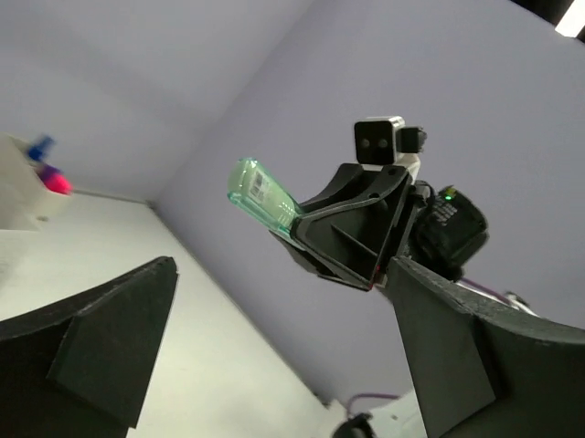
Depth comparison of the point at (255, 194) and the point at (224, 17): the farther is the point at (224, 17).
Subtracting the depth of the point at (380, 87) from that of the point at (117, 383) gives -73.9 cm.
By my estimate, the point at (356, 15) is 87.0 cm from the camera.
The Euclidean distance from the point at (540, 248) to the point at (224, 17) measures 81.5 cm.
